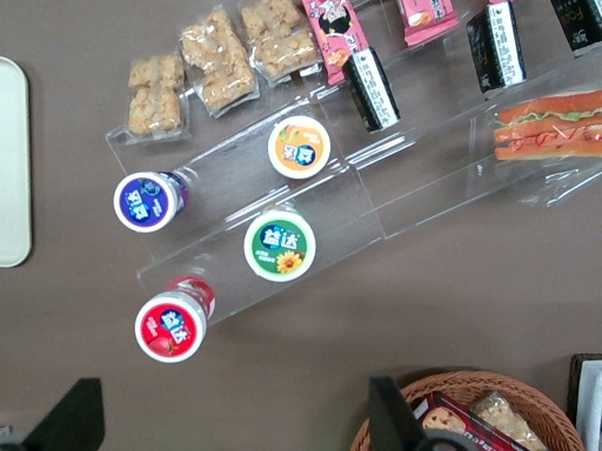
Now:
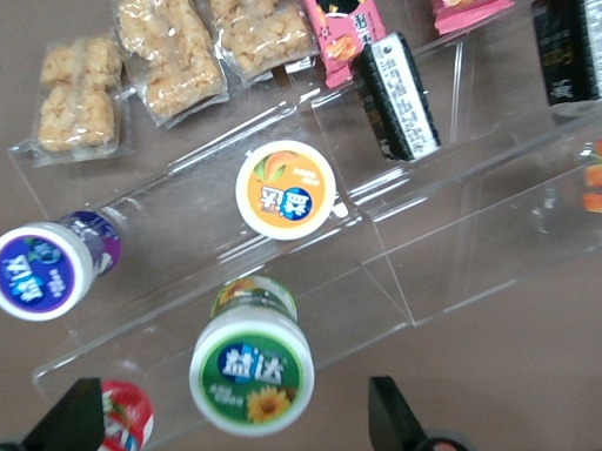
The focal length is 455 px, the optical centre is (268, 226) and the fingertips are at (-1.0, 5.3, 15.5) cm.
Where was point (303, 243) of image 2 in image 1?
[311, 184]
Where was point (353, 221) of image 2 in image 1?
[343, 169]
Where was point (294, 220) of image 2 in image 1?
[304, 165]
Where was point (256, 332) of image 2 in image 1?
[282, 218]
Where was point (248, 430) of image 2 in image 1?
[278, 277]
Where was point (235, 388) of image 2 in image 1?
[270, 252]
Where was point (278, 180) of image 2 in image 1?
[294, 140]
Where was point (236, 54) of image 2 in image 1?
[265, 64]
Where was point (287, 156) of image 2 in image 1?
[300, 126]
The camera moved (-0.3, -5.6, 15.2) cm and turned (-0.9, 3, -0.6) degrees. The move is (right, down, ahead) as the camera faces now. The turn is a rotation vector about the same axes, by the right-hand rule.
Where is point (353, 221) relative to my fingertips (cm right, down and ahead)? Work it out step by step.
Match in image 1: (343, 169)
Lens distortion: small
Corrected for the turn = (343, 169) rotated by (0.9, -3, 0.6) degrees = (319, 163)
Disparity in y = 163 - 221 = -58 px
Pixels from centre = 163 - 226 = -63 px
Depth = (focal length * move down - pixels from centre * move ahead) / disparity = (455 * (-5.6) - (-63) * 15.2) / (-58) = (-2548 - (-957.6)) / (-58) = -1590.4 / (-58) = 27.4 cm
Right of the camera = (x - centre x) * depth / focal length = (353 - 268) * 27.4 / 455 = 5.1 cm
Down from the camera = (y - centre y) * depth / focal length = (221 - 226) * 27.4 / 455 = -0.3 cm
Offset = (right, down, depth) - fingertips = (5.1, -0.3, 27.4) - (-1.0, 5.3, 15.5) = (6.1, -5.6, 11.9) cm
Between the fingers? no
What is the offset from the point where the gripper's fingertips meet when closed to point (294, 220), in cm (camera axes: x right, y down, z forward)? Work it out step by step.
Match in image 1: (304, 165)
Lens distortion: small
Corrected for the turn = (304, 165) rotated by (0.9, -3, 0.6) degrees = (281, 158)
Disparity in y = 158 - 220 = -62 px
Pixels from centre = 158 - 226 = -68 px
Depth = (focal length * move down - pixels from centre * move ahead) / disparity = (455 * (-5.6) - (-68) * 15.2) / (-62) = (-2548 - (-1033.6)) / (-62) = -1514.4 / (-62) = 24.4 cm
Right of the camera = (x - centre x) * depth / focal length = (294 - 268) * 24.4 / 455 = 1.4 cm
Down from the camera = (y - centre y) * depth / focal length = (220 - 226) * 24.4 / 455 = -0.3 cm
Offset = (right, down, depth) - fingertips = (1.4, -0.3, 24.4) - (-1.0, 5.3, 15.5) = (2.4, -5.6, 8.9) cm
Between the fingers? no
